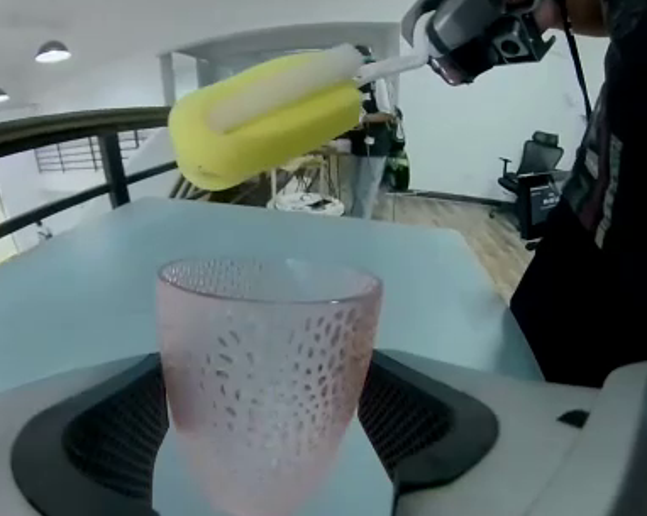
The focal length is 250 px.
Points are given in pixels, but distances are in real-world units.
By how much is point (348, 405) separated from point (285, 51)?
5.423m

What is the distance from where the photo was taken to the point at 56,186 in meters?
3.335

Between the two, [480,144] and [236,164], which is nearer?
[236,164]

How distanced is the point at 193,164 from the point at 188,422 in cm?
8.3

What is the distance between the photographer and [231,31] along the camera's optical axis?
264.9 centimetres

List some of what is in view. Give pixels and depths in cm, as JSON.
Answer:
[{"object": "cup", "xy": [268, 376], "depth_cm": 5.8}]

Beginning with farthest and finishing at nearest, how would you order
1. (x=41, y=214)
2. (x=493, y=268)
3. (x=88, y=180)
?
1. (x=88, y=180)
2. (x=493, y=268)
3. (x=41, y=214)

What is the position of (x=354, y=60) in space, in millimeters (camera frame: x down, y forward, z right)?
(-80, 89, 17)

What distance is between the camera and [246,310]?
2.11 inches

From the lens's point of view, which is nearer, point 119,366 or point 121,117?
point 119,366

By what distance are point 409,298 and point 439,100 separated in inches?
150.03

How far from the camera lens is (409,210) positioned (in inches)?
121.68

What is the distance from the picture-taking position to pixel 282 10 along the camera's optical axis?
99.08 inches

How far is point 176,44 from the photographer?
2.667 meters

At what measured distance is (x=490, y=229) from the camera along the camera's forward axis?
2.856m

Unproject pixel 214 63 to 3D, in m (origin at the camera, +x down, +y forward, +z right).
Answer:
(-3.820, 3.819, -1.974)

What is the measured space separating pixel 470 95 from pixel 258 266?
4.210 meters

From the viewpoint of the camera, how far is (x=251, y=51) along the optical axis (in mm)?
3721
